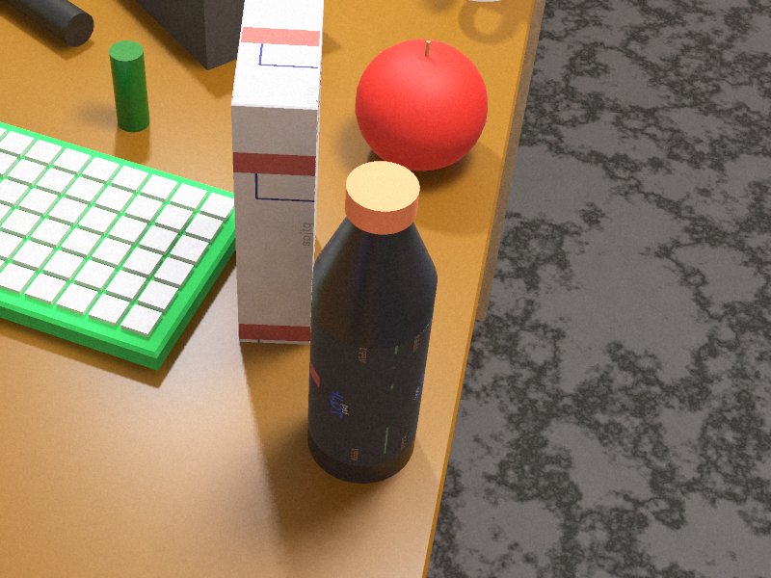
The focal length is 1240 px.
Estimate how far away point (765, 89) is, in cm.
220.7
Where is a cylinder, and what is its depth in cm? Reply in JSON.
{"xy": [129, 86], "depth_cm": 75.4}
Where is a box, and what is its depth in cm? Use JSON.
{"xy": [277, 167], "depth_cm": 57.7}
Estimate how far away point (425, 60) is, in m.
0.728
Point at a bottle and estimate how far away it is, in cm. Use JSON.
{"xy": [370, 329], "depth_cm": 52.9}
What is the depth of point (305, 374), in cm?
65.9
